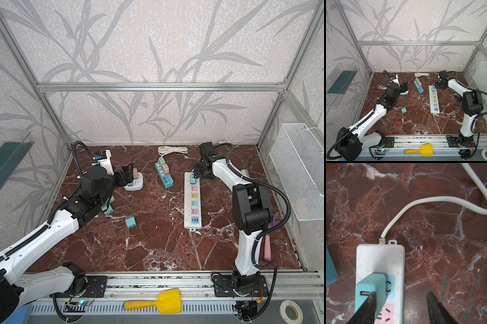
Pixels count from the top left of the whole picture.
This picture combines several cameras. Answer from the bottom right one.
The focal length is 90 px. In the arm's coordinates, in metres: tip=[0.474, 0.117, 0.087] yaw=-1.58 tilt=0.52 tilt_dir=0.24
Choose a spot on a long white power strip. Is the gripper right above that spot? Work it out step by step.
Long white power strip: at (381, 257)
Where the gripper would land: (403, 279)
Offset right in the picture ≈ -0.035 m
Offset up in the picture ≈ 0.032 m
Picture right, in the arm's axes = (cos(yaw), sin(yaw)) = (cos(-1.58), sin(-1.58)) = (-0.009, -1.000)
Picture up, in the arm's axes = (-sin(yaw), cos(yaw)) = (1.000, -0.009)
Move = offset right × picture right + offset up × picture up = -0.035 × (-0.009, -1.000) + 0.032 × (1.000, -0.009) = (0.032, 0.035) m
Goal = tip + move = (0.474, 0.117) + (0.032, 0.035) = (0.506, 0.152) m
Distance to move = √(0.032² + 0.035²) = 0.047 m
Lined up (within 0.02 m)? 0.047 ≥ 0.02, so no
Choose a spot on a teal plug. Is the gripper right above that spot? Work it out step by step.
Teal plug: at (371, 285)
Where the gripper would land: (403, 279)
Offset right in the picture ≈ -0.032 m
Offset up in the picture ≈ 0.008 m (as if seen from straight overhead; perspective puts the point's pixel below the landing spot)
Picture right, in the arm's axes = (cos(yaw), sin(yaw)) = (cos(-1.58), sin(-1.58)) = (-0.009, -1.000)
Picture up, in the arm's axes = (-sin(yaw), cos(yaw)) = (1.000, -0.009)
Move = offset right × picture right + offset up × picture up = -0.032 × (-0.009, -1.000) + 0.008 × (1.000, -0.009) = (0.008, 0.032) m
Goal = tip + move = (0.474, 0.117) + (0.008, 0.032) = (0.482, 0.149) m
Distance to move = √(0.008² + 0.032²) = 0.033 m
Lined up (within 0.02 m)? 0.033 ≥ 0.02, so no
